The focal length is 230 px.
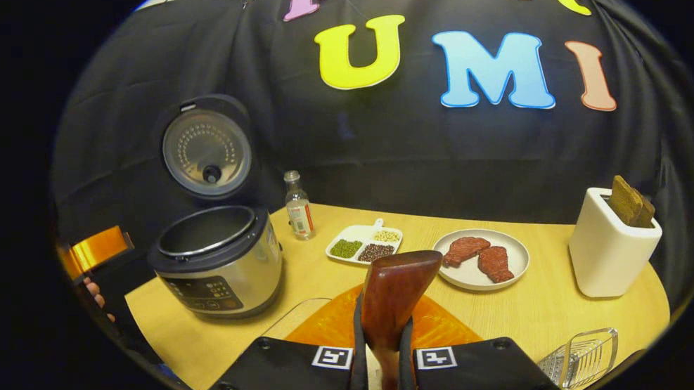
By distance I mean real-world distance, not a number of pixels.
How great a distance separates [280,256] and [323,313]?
34.0cm

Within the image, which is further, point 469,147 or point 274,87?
point 274,87

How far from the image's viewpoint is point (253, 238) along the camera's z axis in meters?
0.31

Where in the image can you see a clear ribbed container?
(583, 358)

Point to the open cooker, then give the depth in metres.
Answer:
(217, 261), 0.254 metres

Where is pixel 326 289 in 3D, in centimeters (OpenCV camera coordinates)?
(-4.4, 19.6, 38.4)

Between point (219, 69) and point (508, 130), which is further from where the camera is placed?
point (219, 69)

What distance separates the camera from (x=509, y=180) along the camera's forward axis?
50.9cm

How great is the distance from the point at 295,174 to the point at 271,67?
0.53m

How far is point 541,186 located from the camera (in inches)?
18.27

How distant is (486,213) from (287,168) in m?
0.70

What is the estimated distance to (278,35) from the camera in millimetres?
631

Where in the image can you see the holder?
(607, 250)

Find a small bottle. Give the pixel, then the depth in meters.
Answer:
[298, 206], 0.547 meters

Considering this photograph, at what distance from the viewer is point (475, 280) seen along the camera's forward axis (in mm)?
317

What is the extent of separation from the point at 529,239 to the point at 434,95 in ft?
1.63

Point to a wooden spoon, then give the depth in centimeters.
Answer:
(396, 282), 7.8 centimeters

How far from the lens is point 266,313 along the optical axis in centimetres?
32.5

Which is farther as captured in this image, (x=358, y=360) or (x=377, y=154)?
(x=377, y=154)

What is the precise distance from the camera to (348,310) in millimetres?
104

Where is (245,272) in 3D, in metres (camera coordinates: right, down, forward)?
(-0.149, 0.123, 0.282)

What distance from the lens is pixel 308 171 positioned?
2.582 ft
